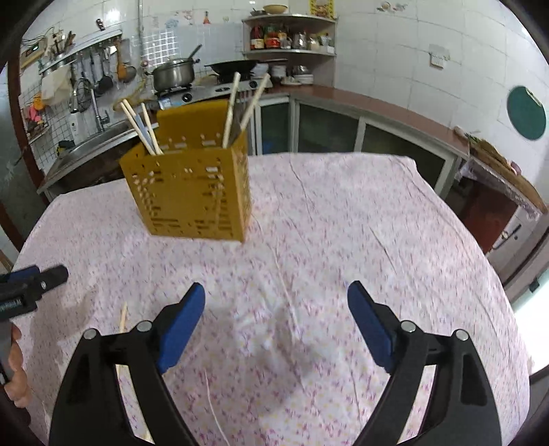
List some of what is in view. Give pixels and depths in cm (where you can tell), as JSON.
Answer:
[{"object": "chopstick", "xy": [123, 316], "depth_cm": 18.6}, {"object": "corner shelf", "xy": [292, 38]}, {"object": "sink", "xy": [89, 144]}, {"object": "pot", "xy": [173, 74], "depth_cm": 80.2}]

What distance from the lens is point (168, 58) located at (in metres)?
0.96

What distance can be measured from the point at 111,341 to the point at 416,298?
283 mm

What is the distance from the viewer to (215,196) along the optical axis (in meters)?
0.23

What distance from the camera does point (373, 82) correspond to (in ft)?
3.87

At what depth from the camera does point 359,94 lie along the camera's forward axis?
1.30m

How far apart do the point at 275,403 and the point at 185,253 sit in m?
0.21

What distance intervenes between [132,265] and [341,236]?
294 millimetres

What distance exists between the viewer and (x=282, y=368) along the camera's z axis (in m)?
0.16

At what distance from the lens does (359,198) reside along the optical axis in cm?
33.8

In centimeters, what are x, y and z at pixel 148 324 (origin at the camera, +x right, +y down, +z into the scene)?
(-5.3, 4.2, 7.0)

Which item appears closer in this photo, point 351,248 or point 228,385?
point 228,385

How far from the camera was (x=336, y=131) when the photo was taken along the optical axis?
1.13 meters

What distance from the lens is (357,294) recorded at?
101 millimetres

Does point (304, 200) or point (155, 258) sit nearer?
point (155, 258)

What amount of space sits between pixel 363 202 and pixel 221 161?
23.9cm

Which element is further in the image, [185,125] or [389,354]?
[185,125]

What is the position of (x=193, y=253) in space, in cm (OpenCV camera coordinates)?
(-10.6, 3.6, 26.0)
